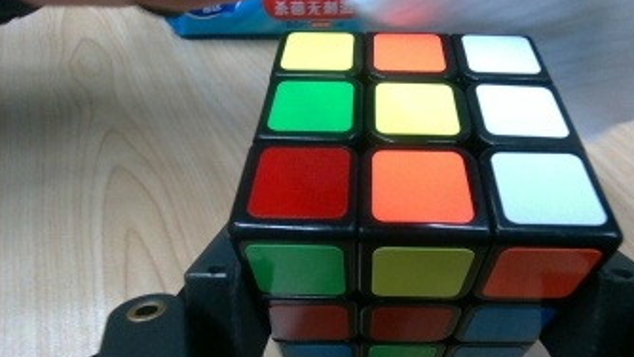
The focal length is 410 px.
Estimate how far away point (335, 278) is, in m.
0.072
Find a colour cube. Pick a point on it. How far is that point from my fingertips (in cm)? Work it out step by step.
Where the fingertips would meet: at (388, 238), depth ≈ 11.2 cm
Colour cube: at (422, 225), depth ≈ 6.4 cm
Ahead = object depth − fingertip depth = 6.4 − 11.2 = -4.8 cm
Right of the fingertips ≈ 0.1 cm
Down from the fingertips ≈ -0.5 cm
Total distance = √(ahead² + right² + down²) = √((-4.8)² + 0.1² + (-0.5)²) = 4.8 cm
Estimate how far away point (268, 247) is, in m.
0.066
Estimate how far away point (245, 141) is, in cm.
20.3
